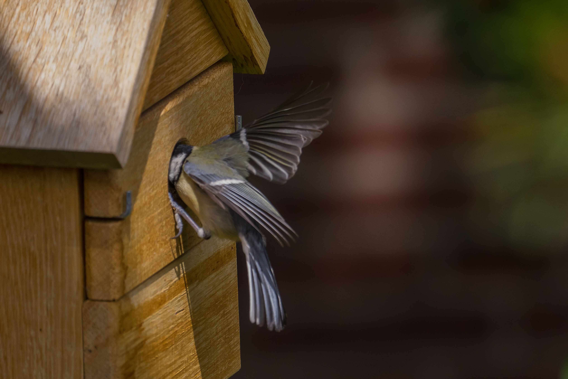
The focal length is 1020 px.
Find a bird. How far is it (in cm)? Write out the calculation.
Pixel: (239, 197)
Edge pixels: (250, 320), (311, 82)
Size in pixels = sqrt((311 - 250)^2 + (320 - 82)^2) = 246 px
Real size ≈ 13.0 cm
Depth = focal length * real size / size in pixels = 1020 * 13.0 / 246 = 53.9 cm
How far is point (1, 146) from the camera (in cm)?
44.2
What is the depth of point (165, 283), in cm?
52.4
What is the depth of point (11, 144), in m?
0.442
